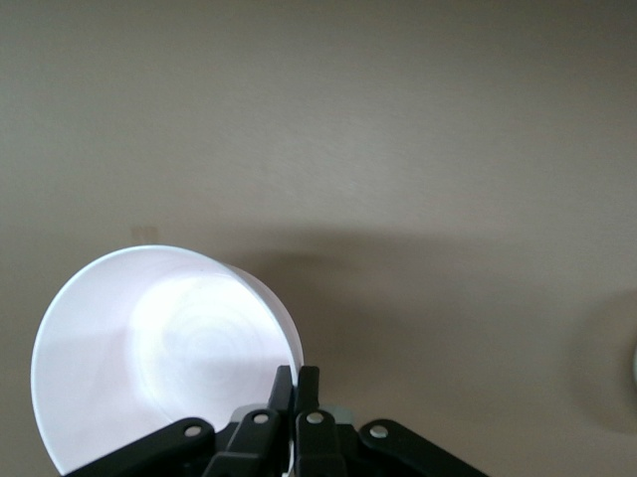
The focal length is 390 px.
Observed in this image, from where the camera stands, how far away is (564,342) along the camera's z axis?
0.302 m

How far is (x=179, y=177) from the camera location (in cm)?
30.3

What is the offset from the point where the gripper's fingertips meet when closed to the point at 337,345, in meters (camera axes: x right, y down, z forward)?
(0.023, 0.021, 0.147)

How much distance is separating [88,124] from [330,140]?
0.631 ft

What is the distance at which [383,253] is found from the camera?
0.991ft

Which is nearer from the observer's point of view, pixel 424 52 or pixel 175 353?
pixel 175 353

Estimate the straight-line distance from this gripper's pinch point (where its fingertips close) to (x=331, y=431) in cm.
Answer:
5.5

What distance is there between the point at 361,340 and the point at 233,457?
0.226m

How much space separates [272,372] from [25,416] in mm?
275

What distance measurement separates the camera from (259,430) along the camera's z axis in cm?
11.1

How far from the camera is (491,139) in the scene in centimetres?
28.9

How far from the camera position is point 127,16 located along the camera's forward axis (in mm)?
293

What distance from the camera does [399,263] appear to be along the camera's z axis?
0.992 feet

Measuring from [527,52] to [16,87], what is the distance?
39.3cm

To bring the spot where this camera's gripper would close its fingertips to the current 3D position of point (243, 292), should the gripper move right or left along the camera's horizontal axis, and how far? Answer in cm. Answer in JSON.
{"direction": "left", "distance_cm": 3.0}

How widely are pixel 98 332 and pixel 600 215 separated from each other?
344 mm

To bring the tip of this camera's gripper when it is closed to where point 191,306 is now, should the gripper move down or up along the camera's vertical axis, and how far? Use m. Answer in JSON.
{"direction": "up", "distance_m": 0.029}

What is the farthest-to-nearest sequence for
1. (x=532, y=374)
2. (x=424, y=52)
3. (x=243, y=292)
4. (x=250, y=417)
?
1. (x=532, y=374)
2. (x=424, y=52)
3. (x=243, y=292)
4. (x=250, y=417)

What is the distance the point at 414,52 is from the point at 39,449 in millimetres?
452

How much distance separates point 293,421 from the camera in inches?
4.92

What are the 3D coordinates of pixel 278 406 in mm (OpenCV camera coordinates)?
(-14, 54, 127)

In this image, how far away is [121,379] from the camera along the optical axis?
0.196 meters

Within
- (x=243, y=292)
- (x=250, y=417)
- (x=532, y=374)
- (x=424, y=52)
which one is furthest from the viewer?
(x=532, y=374)

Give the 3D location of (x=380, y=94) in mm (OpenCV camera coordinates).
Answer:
(44, -112, 290)

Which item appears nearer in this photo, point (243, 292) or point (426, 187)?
point (243, 292)

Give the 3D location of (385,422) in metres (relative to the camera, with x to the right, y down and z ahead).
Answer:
(0.019, 0.053, 0.112)
